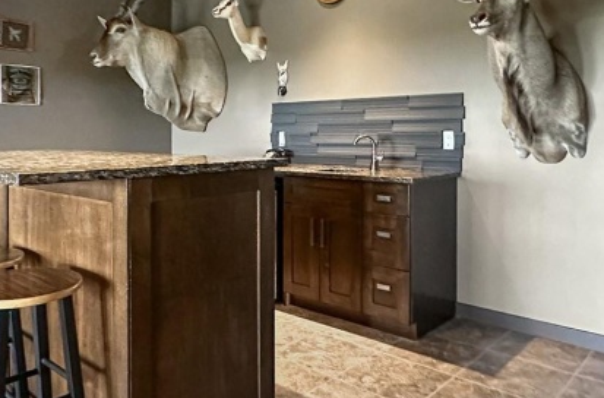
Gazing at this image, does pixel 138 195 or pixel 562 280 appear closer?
pixel 138 195

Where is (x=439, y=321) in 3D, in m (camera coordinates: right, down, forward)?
(0.86, 0.76, 3.48)

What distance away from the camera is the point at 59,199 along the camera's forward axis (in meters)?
1.73

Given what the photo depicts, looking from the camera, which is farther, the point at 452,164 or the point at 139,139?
the point at 139,139

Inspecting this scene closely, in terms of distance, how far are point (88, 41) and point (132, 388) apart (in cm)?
391

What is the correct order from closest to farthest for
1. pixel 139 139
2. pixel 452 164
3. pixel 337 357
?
pixel 337 357, pixel 452 164, pixel 139 139

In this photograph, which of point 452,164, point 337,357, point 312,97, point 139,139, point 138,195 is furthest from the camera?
point 139,139

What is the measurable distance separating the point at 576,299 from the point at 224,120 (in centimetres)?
321

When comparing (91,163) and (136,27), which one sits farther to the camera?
(136,27)

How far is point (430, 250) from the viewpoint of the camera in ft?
10.9

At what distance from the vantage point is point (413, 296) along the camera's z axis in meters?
3.18

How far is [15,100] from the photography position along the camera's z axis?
409cm

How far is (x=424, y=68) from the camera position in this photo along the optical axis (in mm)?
3596

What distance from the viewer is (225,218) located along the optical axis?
5.71 feet

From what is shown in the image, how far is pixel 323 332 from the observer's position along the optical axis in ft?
10.9

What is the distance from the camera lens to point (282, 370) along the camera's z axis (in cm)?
277

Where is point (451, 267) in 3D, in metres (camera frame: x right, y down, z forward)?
(0.96, 0.43, 3.56)

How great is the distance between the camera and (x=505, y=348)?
124 inches

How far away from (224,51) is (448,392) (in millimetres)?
3562

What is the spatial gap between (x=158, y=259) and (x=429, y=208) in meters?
2.10

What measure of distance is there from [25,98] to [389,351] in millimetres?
3475

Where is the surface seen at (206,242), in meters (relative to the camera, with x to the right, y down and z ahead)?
(-0.32, 0.13, 1.69)

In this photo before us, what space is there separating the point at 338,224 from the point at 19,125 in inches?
111
